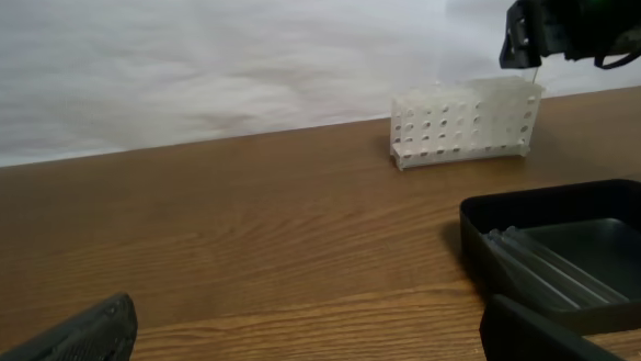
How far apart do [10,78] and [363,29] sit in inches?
22.17

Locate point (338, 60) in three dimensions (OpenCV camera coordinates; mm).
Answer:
(28, -196, 585)

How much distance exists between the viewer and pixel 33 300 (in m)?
0.326

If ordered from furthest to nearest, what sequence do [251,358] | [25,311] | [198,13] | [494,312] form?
[198,13] → [25,311] → [251,358] → [494,312]

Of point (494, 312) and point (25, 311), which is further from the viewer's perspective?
point (25, 311)

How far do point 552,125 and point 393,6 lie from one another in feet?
1.014

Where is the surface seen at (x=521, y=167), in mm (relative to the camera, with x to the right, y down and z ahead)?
(260, -17, 469)

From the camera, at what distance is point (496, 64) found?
62.1 centimetres

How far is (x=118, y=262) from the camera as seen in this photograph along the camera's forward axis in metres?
0.364

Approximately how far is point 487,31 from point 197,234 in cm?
54.9

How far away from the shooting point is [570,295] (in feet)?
0.947

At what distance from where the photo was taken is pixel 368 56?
588 millimetres

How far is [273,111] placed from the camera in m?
0.614

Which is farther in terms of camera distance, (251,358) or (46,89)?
(46,89)

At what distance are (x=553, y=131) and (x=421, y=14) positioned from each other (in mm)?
270

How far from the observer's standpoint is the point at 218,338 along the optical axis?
0.909ft

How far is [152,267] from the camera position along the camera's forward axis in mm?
353
